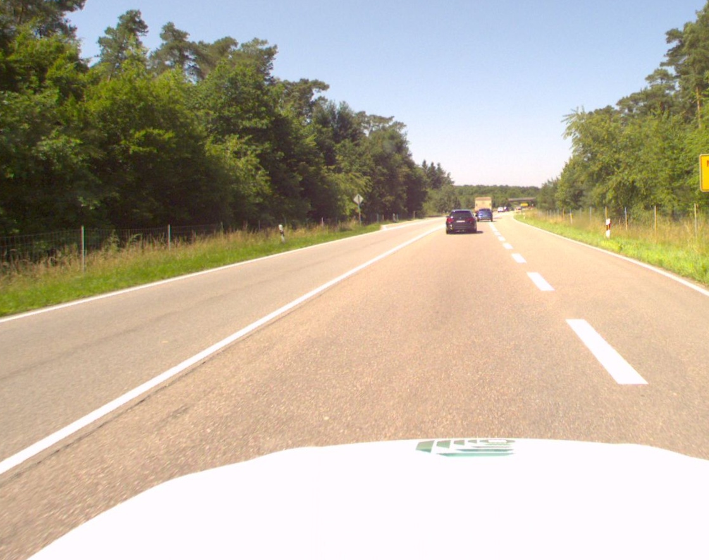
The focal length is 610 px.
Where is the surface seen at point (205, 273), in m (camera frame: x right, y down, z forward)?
(-3.56, -0.22, 16.33)

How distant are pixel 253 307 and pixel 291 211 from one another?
34314 millimetres

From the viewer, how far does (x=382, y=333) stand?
7628mm

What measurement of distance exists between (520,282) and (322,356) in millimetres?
6478

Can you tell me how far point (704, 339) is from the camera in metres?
6.45

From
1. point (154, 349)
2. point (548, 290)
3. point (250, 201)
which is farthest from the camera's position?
point (250, 201)

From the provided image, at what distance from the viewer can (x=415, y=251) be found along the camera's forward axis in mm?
21680

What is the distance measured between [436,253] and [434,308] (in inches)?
457

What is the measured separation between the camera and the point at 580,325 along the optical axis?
24.7 ft

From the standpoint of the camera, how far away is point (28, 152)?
23159mm

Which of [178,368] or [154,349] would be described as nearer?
[178,368]

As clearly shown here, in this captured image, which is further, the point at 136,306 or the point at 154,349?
the point at 136,306

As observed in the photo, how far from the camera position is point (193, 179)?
97.3ft

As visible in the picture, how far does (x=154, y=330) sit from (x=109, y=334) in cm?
51

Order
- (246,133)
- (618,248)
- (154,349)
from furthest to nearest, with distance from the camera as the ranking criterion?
(246,133)
(618,248)
(154,349)

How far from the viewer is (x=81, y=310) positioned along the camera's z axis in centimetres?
1079

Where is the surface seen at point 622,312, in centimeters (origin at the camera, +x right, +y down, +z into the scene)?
(379, 47, 821)

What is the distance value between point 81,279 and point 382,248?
11602 mm

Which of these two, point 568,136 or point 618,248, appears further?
point 568,136

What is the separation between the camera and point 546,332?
7.18m

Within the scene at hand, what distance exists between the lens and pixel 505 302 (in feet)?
31.2

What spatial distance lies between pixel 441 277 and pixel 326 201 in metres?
42.1

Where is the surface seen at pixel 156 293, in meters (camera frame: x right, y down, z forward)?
(-3.57, 0.19, 12.45)
